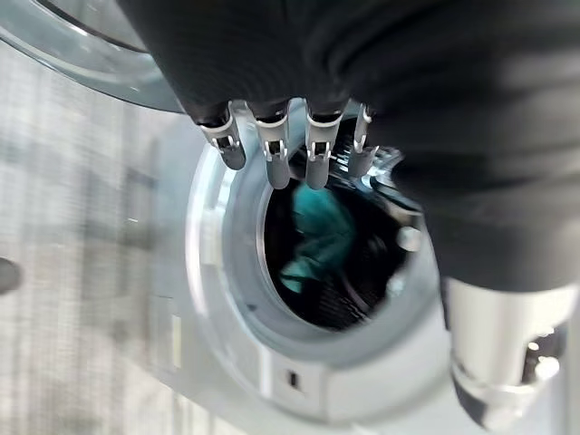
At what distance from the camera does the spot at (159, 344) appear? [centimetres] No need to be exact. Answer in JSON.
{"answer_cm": 55}
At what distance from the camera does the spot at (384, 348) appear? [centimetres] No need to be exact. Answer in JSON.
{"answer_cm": 28}
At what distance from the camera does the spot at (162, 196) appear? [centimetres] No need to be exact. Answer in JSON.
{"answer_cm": 59}
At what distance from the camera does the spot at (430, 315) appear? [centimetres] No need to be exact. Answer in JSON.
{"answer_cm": 25}
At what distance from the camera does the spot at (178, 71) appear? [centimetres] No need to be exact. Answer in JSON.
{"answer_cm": 8}
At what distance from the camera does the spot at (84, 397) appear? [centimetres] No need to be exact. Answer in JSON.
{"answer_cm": 51}
